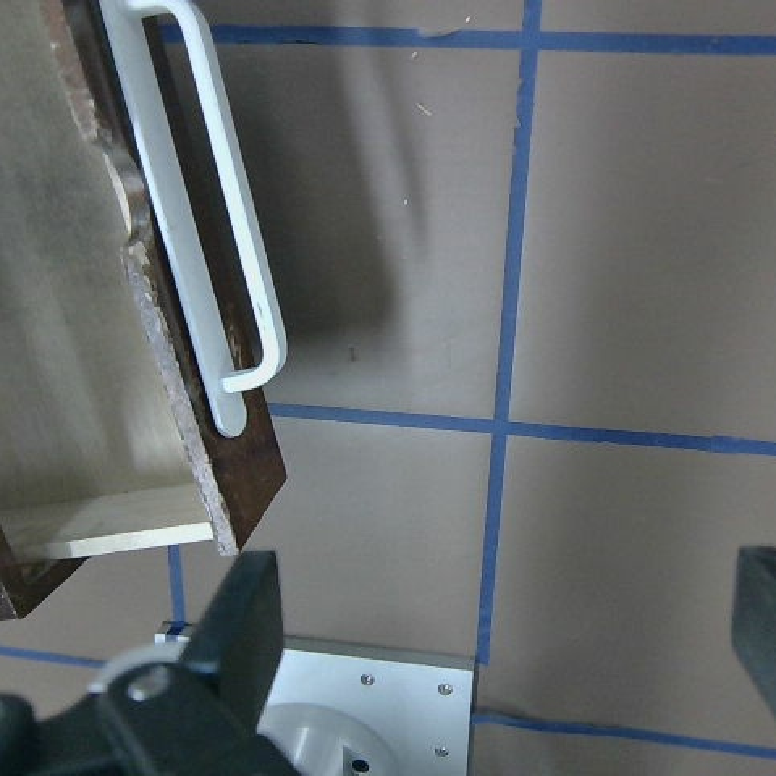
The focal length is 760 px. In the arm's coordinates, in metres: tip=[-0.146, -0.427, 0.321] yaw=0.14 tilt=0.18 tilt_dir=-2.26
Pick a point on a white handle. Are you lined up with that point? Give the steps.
White handle: pixel (202, 57)
Going straight down, the gripper lands at: (550, 278)
Gap right in the picture ≈ -0.133 m
Gap up in the picture ≈ 0.117 m
Picture right, in the arm's axes = (cos(yaw), sin(yaw)) = (cos(0.14), sin(0.14)) = (0.990, 0.140)
Picture up, in the arm's axes = (-sin(yaw), cos(yaw)) = (-0.140, 0.990)
Move = gap right · picture right + gap up · picture up = -0.133 · (0.990, 0.140) + 0.117 · (-0.140, 0.990) = (-0.148, 0.097) m
Target = tip + move = (-0.146, -0.427) + (-0.148, 0.097) = (-0.294, -0.330) m
Length of the move = √((-0.148)² + 0.097²) = 0.177 m
Lined up (within 0.02 m)? 0.177 ≥ 0.02, so no
